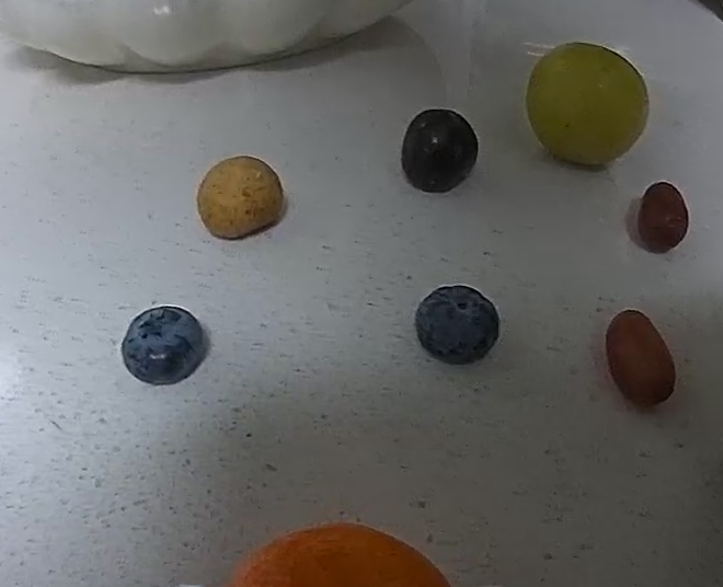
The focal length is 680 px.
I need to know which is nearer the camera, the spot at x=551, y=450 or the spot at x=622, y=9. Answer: spot at x=551, y=450
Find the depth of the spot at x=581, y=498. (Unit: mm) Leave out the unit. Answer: 150
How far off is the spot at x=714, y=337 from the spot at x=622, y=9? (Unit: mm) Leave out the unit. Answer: 346
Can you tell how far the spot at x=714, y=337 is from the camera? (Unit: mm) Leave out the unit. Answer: 192
